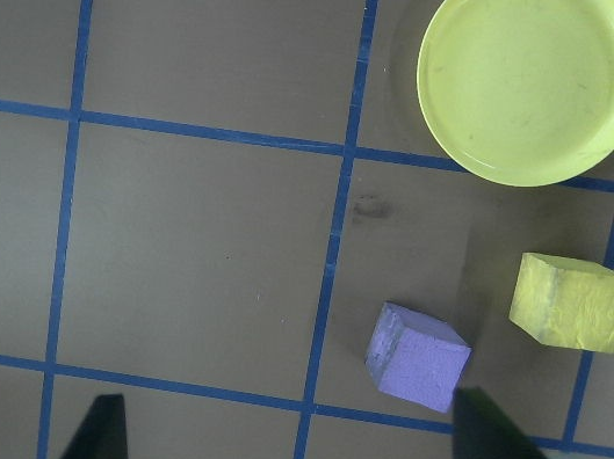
Verify: width of the purple block at [418, 357] > 4 centimeters? Reply YES or NO.
YES.
How far away does the yellow block at [565, 303] sit from the point where this was shot?
41.2 centimeters.
From the purple block at [418, 357], how far is the yellow plate at [520, 66]?
25.4 centimeters.
